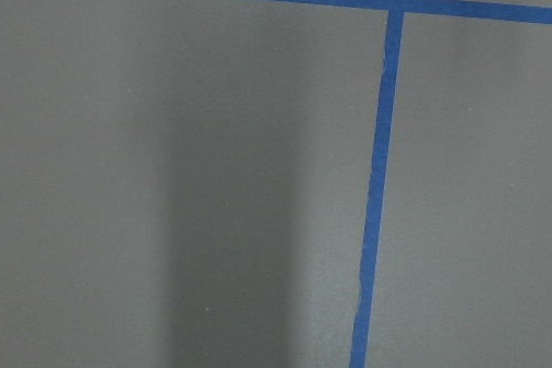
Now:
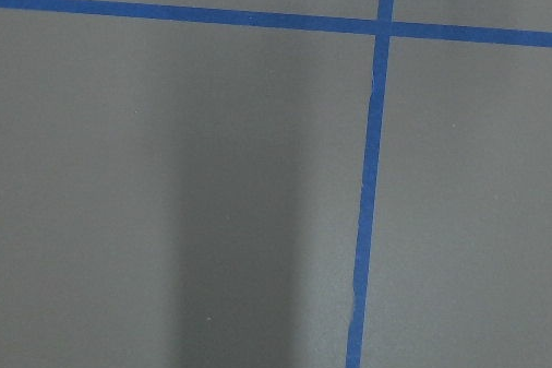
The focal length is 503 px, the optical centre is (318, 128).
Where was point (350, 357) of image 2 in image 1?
[355, 351]
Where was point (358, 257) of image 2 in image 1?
[365, 247]
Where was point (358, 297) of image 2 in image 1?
[364, 289]
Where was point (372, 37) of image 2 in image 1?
[384, 13]
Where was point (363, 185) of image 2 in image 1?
[372, 171]
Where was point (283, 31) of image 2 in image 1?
[288, 4]
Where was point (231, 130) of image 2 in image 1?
[232, 111]
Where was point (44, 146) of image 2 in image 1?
[31, 126]
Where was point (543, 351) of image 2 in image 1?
out of view
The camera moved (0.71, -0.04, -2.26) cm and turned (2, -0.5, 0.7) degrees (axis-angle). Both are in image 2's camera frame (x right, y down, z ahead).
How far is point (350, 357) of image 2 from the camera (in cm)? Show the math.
In image 1: (355, 351)
Lens distortion: small
With the camera's turn undone = (355, 351) rotated by (-2, 0.5, -0.7) degrees = (363, 372)
Shift in y = 372 − 357 = 15 px
Pixels from centre = 372 − 128 = 244 px
Depth = (focal length × move down − pixels from centre × move ahead) ÷ shift = (503 × (-0.04) − 244 × (-2.26)) ÷ 15 = (-20.12 − (-551.44)) ÷ 15 = 531.32 ÷ 15 = 35.4 cm
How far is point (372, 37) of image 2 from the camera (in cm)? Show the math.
In image 1: (384, 13)
Lens distortion: small
With the camera's turn undone = (384, 13) rotated by (-2, 0.5, -0.7) degrees = (387, 30)
Shift in x = 387 − 372 = 15 px
Pixels from centre = 387 − 318 = 69 px
Depth = (focal length × move right − pixels from centre × move ahead) ÷ shift = (503 × 0.71 − 69 × (-2.26)) ÷ 15 = (357.13 − (-155.94)) ÷ 15 = 513.07 ÷ 15 = 34.2 cm
